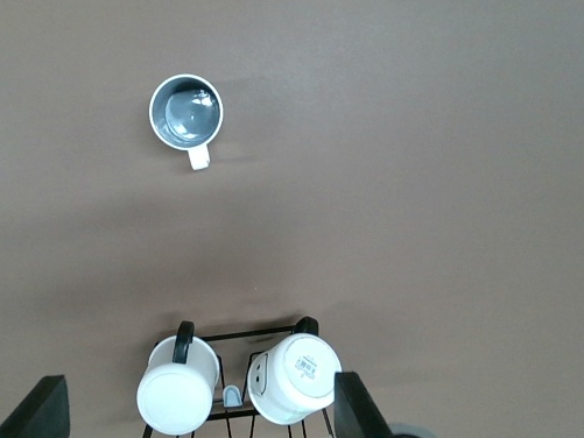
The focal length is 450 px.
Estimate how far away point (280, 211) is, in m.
0.611
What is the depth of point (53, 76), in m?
0.582
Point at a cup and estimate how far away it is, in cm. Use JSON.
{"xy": [180, 379], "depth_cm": 50.5}
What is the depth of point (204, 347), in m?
0.580
